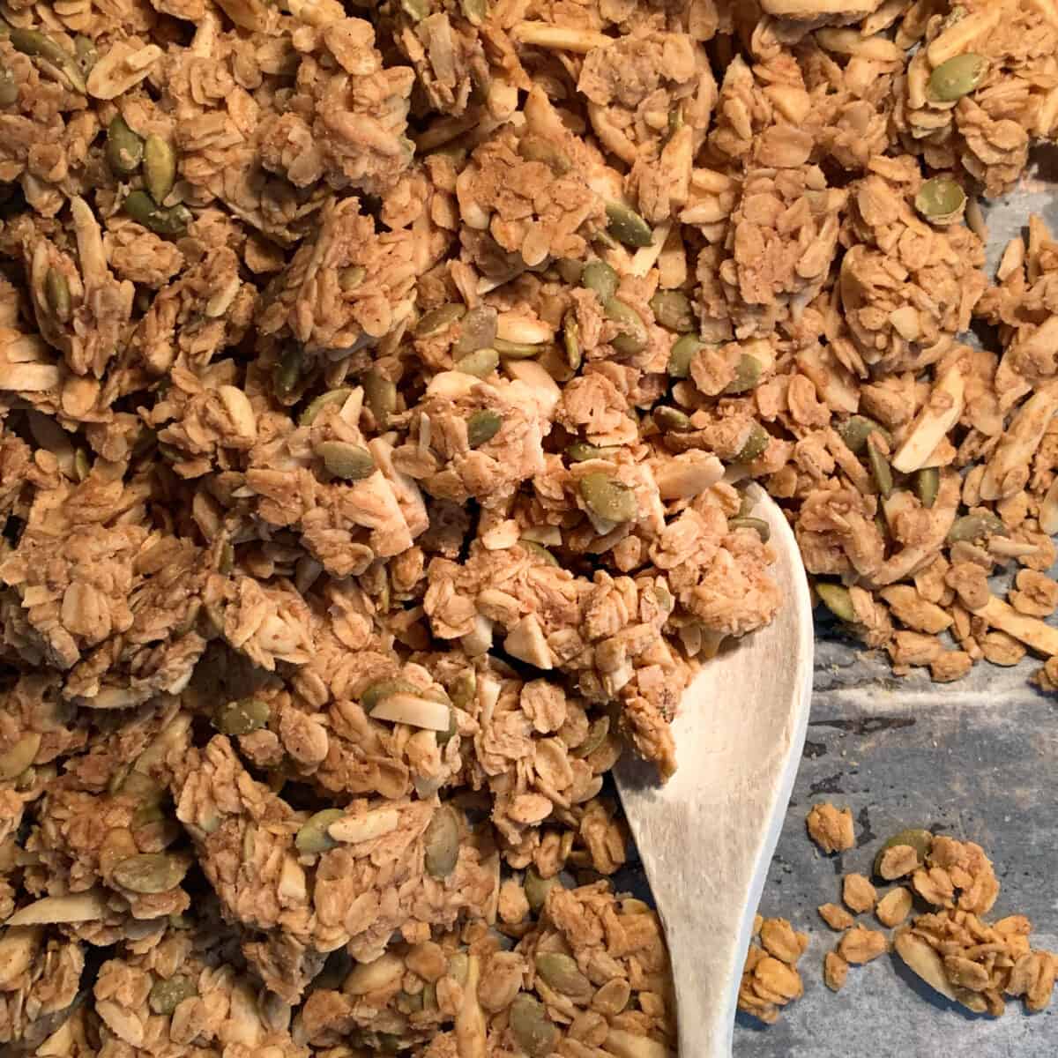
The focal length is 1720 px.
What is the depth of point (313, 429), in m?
0.376
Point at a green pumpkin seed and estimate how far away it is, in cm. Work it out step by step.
Pixel: (48, 54)
Edges: (10, 26), (86, 88)
Span in the image = sqrt((86 - 10)^2 + (88 - 26)^2) = 98 px
True span ≈ 2.2 cm
Depth = focal length * true span / span in the image = 1720 * 2.2 / 98 = 38.6 cm
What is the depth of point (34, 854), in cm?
41.1
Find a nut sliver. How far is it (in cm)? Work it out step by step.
Pixel: (413, 712)
Edges: (376, 705), (449, 718)
Span in the image = sqrt((449 - 376)^2 + (718 - 705)^2) = 74 px
True span ≈ 1.6 cm
Depth = focal length * true span / span in the image = 1720 * 1.6 / 74 = 37.2 cm
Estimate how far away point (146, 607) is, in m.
0.383
